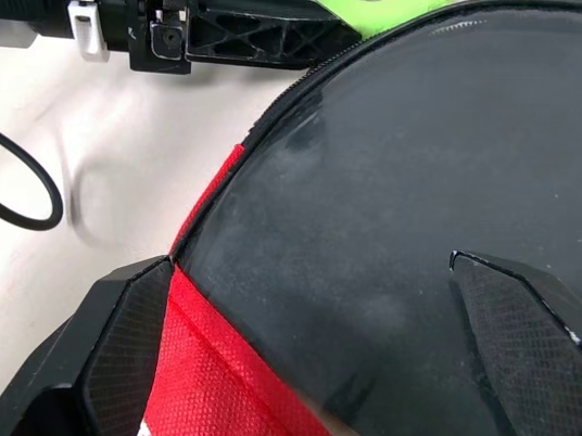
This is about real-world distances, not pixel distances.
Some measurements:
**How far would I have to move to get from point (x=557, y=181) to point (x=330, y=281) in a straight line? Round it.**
3 inches.

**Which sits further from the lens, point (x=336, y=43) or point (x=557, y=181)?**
Point (x=336, y=43).

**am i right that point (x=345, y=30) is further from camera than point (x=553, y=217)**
Yes.

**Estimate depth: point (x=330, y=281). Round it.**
5 inches.

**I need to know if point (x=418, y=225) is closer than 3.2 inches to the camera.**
No.

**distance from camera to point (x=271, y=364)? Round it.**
5 inches.

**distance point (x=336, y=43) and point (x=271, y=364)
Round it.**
5 inches.

